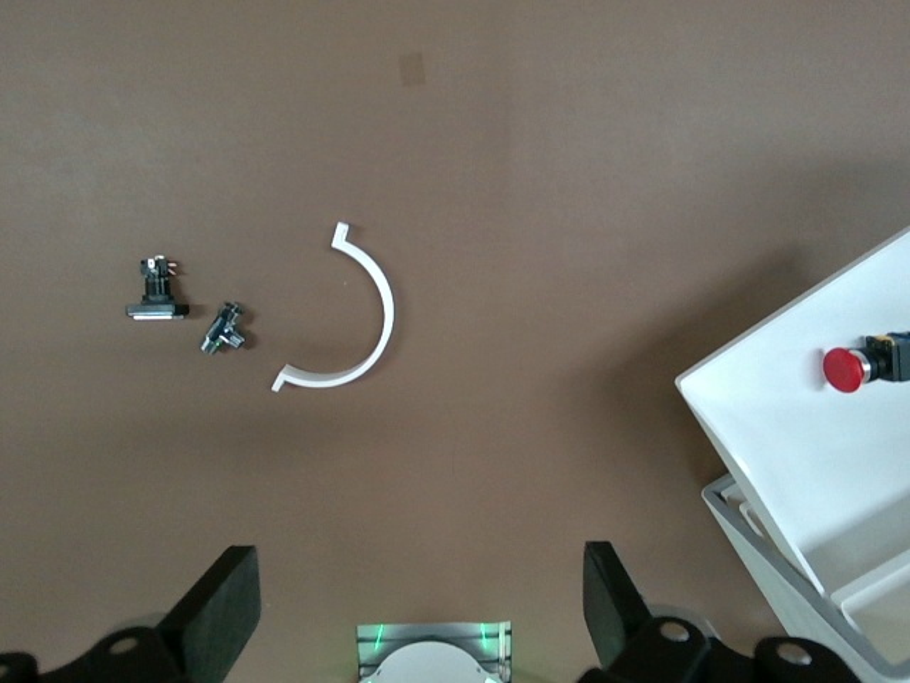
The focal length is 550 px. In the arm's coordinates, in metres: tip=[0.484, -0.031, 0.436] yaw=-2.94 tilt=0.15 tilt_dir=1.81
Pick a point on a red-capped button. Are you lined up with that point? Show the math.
Red-capped button: pixel (845, 373)
Going straight down, the gripper lands at: (446, 307)
Error right in the image ~ 0.331 m
Error up in the image ~ -0.036 m
Image right, in the arm's axes = (cos(yaw), sin(yaw)) = (cos(-2.94), sin(-2.94)) = (-0.980, -0.200)
Image up, in the arm's axes = (-sin(yaw), cos(yaw)) = (0.200, -0.980)
Move = error right * image right + error up * image up = 0.331 * (-0.980, -0.200) + (-0.036) * (0.200, -0.980) = (-0.332, -0.031) m
Target = tip + move = (0.484, -0.031) + (-0.332, -0.031) = (0.152, -0.062) m
Distance to move = sqrt((-0.332)**2 + (-0.031)**2) = 0.333 m
Lined up (within 0.02 m)? 0.333 >= 0.02, so no
